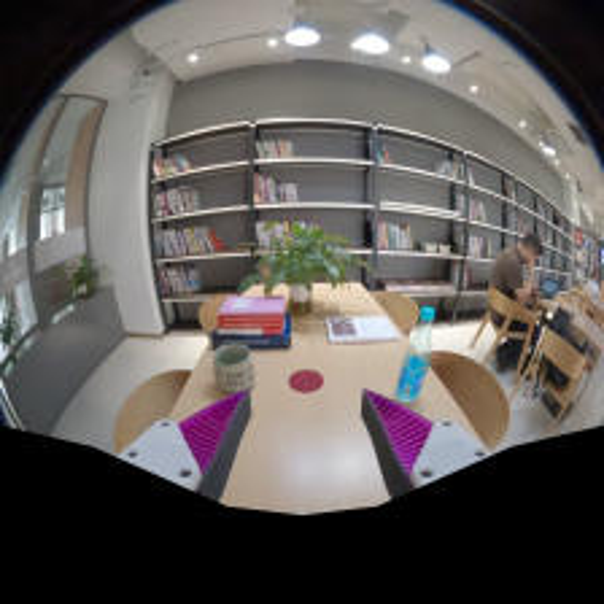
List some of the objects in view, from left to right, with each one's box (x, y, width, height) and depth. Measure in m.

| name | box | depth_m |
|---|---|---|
| wooden chair | [113, 369, 78, 84] | 0.558 |
| wooden chair | [197, 294, 30, 40] | 1.085 |
| ceramic cup | [213, 345, 43, 46] | 0.501 |
| book | [213, 313, 78, 35] | 0.715 |
| green potted plant | [237, 224, 138, 89] | 0.847 |
| dark red round coaster | [289, 369, 35, 25] | 0.578 |
| book | [326, 315, 73, 27] | 0.818 |
| wooden chair | [372, 291, 49, 46] | 1.162 |
| blue plastic bottle | [394, 307, 40, 97] | 0.456 |
| wooden chair | [431, 351, 79, 99] | 0.501 |

